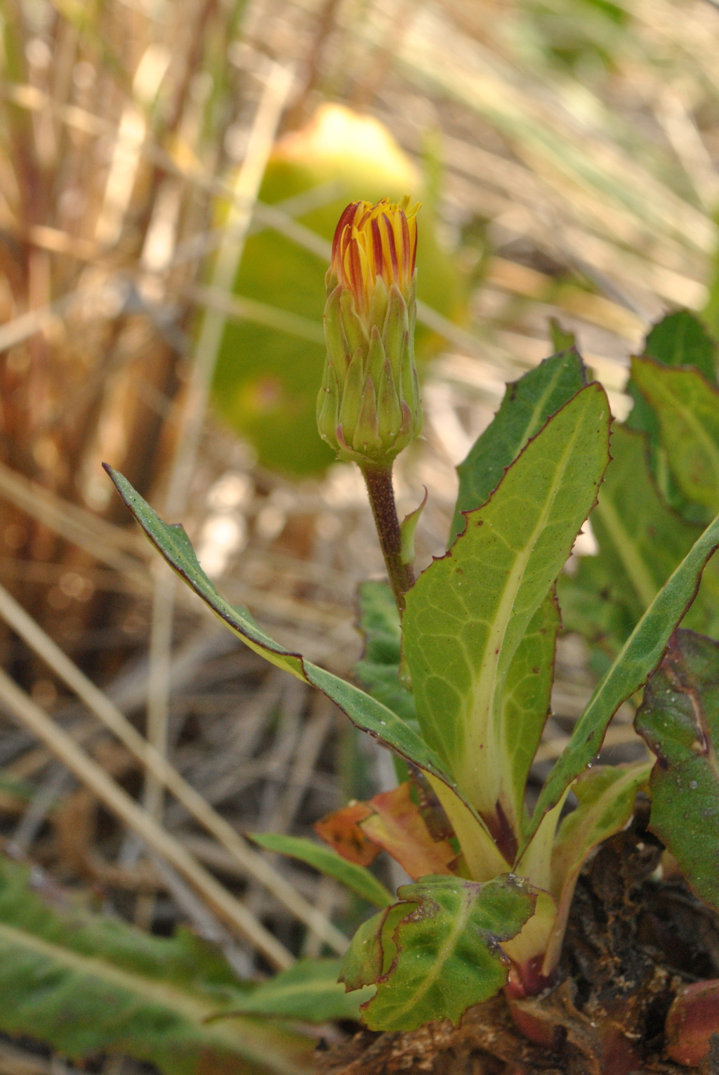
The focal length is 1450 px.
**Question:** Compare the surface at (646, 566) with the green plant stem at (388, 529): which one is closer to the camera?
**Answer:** Closer: the green plant stem at (388, 529)

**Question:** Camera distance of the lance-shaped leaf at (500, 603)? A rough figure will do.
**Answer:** Estimated at 5 inches.

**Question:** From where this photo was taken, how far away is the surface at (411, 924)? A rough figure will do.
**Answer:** 5 inches, roughly.

